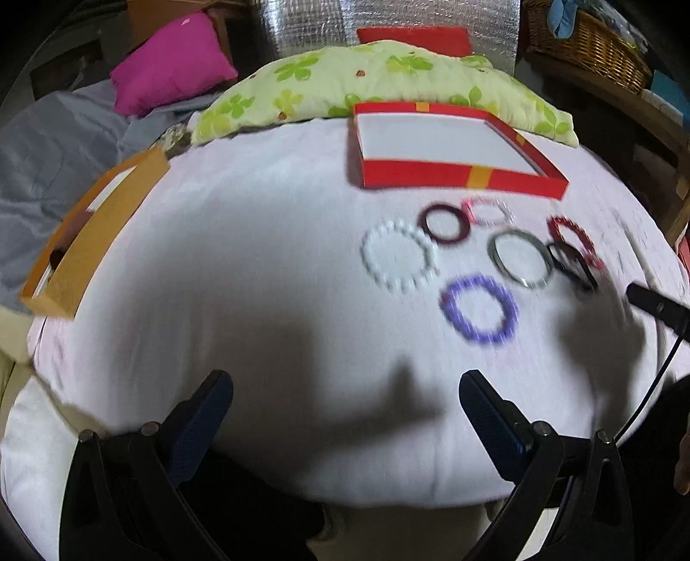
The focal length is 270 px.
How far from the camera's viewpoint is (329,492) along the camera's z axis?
0.426 feet

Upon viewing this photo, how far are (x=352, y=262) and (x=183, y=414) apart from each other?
0.531 ft

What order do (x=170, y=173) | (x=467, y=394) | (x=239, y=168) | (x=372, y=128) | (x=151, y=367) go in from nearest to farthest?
(x=467, y=394)
(x=151, y=367)
(x=239, y=168)
(x=372, y=128)
(x=170, y=173)

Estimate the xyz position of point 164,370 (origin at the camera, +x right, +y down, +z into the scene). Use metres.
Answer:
(-0.144, 0.059, 0.170)

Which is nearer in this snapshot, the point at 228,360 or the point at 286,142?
the point at 228,360

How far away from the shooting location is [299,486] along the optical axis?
0.133 metres

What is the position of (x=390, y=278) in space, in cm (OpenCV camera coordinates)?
(3.4, -1.3, 19.4)

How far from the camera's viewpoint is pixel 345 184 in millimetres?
270

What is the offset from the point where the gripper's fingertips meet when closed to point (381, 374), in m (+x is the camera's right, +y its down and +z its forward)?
(0.023, 0.013, 0.028)

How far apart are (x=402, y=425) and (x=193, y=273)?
8.38 inches

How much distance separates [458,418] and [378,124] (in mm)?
425

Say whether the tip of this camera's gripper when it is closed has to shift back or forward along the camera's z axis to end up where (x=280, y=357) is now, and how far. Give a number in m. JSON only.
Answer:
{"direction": "forward", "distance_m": 0.040}

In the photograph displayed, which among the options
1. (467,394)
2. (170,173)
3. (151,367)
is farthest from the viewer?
(170,173)

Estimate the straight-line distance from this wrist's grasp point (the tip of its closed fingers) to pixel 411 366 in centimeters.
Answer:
5.1

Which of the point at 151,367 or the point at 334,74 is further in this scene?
the point at 334,74

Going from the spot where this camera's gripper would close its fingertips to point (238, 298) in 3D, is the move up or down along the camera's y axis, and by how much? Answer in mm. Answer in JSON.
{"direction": "up", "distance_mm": 33}

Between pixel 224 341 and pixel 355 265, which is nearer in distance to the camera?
pixel 224 341

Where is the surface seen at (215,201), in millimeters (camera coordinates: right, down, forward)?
(-158, -116, 281)

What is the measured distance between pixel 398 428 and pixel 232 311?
145 mm

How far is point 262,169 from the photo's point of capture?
0.312 m

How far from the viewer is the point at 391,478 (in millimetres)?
128

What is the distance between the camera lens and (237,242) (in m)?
0.232

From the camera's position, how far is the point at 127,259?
0.828ft

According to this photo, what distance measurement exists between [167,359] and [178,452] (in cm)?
14.9

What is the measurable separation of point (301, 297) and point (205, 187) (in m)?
0.250

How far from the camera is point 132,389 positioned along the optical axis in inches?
6.34

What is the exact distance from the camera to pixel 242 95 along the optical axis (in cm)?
41.5
